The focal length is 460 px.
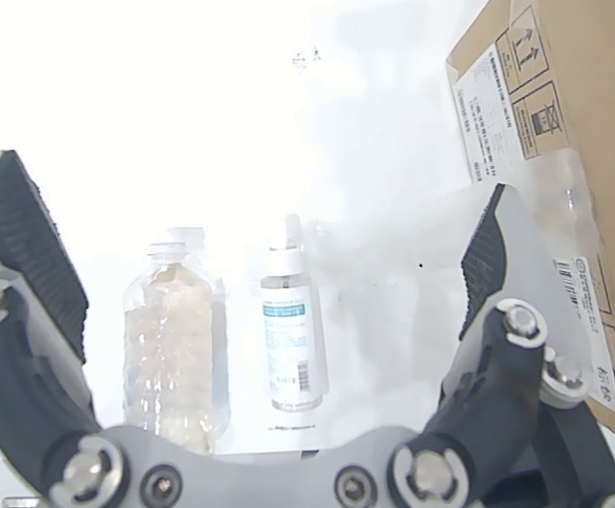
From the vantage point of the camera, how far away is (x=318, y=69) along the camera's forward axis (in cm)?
36.1

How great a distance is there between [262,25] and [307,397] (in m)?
0.29

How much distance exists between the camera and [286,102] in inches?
14.37

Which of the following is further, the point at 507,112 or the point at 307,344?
the point at 307,344

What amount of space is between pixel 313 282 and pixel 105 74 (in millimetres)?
253

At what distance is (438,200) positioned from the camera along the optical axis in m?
0.37

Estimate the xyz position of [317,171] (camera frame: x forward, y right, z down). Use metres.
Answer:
(0.371, 0.009, -0.067)

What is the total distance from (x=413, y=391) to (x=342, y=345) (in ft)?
0.21

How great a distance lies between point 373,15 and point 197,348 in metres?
0.31

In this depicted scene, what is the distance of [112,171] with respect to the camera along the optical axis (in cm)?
37.5

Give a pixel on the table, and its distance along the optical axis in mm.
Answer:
(144, 40), 361 mm

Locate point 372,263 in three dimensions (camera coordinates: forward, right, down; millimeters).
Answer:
(376, 52, 6)

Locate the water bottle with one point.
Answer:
[168,344]

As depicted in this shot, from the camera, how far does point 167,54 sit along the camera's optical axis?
0.36m

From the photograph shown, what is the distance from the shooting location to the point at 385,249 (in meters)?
0.38

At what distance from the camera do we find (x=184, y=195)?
0.38m

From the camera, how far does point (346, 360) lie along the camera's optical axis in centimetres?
38.4

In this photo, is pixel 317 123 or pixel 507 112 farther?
pixel 317 123
